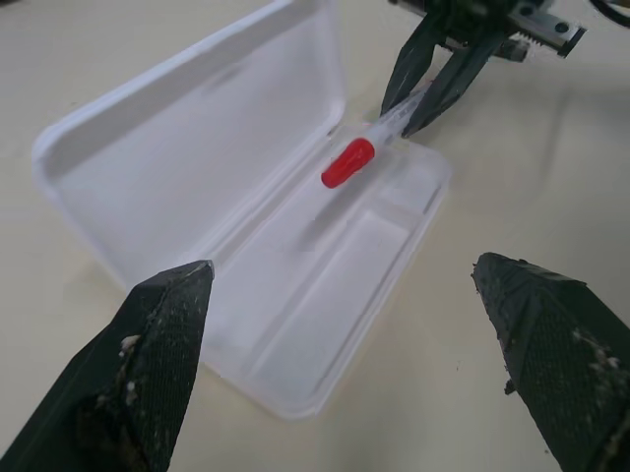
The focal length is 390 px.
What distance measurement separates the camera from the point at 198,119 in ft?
0.653

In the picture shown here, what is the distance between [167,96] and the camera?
0.177 meters

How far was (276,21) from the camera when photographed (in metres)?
0.220

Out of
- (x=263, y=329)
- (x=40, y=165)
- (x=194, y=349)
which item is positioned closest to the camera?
(x=194, y=349)

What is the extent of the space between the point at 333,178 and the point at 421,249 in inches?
2.83

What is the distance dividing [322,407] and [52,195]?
149 mm

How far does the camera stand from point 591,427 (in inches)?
2.44

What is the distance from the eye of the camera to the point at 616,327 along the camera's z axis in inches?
2.49

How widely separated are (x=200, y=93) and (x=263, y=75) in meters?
0.050

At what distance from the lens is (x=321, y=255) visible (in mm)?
234

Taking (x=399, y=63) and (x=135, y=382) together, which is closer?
(x=135, y=382)

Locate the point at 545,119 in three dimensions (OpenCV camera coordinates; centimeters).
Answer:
(20.0, -10.3, 33.6)

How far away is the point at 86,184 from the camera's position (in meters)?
0.159

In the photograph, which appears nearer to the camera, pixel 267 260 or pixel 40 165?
pixel 40 165

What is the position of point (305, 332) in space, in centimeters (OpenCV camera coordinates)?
(-0.6, 5.1, 20.7)

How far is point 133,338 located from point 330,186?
189 mm

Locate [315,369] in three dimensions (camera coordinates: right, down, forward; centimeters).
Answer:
(0.0, 6.7, 19.7)

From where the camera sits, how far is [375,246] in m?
0.242

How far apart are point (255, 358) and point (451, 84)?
0.195 meters

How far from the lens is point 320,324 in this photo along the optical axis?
0.690 ft

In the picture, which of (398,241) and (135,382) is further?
(398,241)

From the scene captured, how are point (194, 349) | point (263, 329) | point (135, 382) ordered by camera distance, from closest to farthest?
point (135, 382)
point (194, 349)
point (263, 329)

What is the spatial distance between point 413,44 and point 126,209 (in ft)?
0.671
